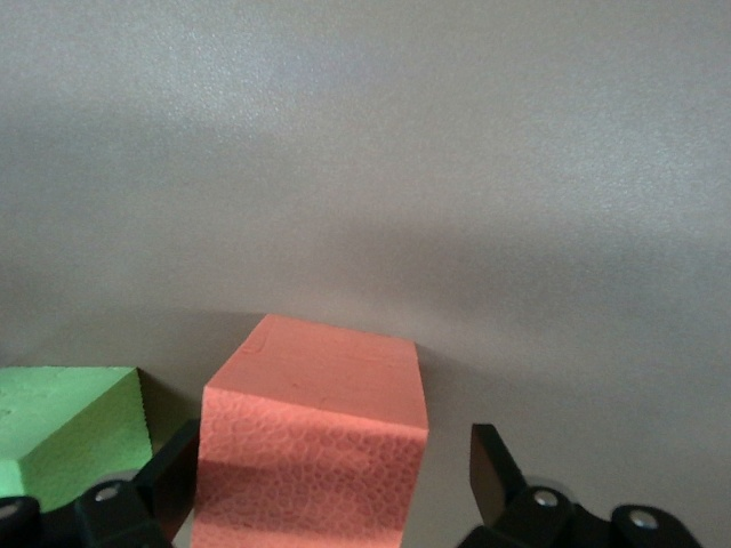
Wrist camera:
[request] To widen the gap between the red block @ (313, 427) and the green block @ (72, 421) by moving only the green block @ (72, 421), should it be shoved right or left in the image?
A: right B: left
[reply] B: left
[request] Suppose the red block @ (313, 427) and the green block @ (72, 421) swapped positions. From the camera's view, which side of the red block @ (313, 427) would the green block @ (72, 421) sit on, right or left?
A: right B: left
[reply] A: right
